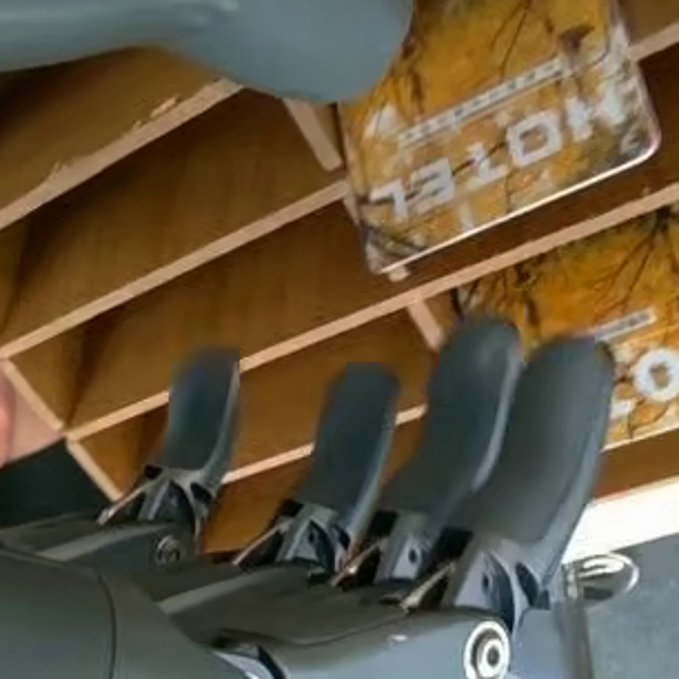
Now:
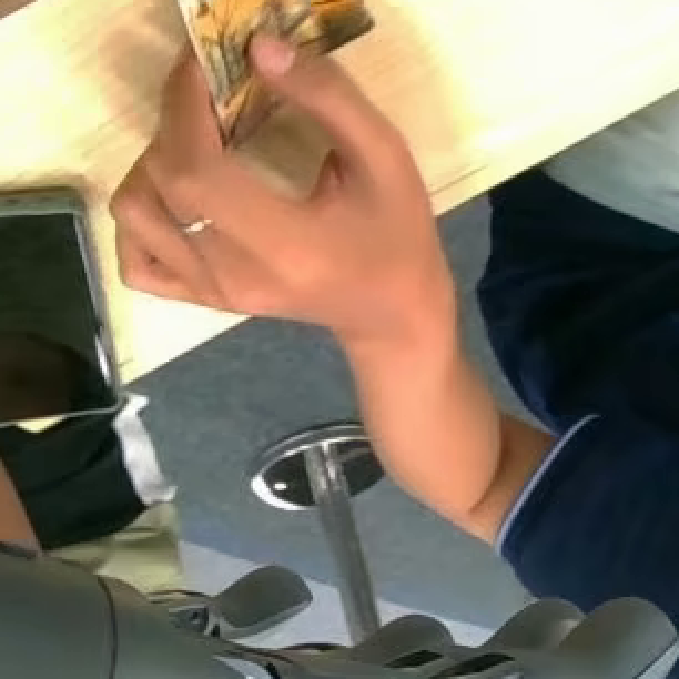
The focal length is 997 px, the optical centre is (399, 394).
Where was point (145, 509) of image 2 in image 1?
hidden
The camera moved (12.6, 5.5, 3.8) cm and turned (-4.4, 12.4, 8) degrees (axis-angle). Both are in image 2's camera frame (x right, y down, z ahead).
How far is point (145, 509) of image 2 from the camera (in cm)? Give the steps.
Same point in image 1: hidden, so can't triangulate
Depth by eye ≈ 87.3 cm
